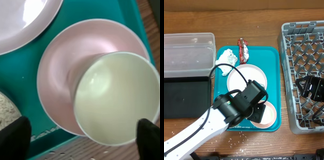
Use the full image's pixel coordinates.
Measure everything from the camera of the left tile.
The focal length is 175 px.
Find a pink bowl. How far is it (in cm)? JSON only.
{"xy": [68, 58], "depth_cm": 19.2}
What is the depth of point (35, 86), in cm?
20.5
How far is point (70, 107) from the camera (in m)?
0.190
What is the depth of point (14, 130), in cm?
7.5
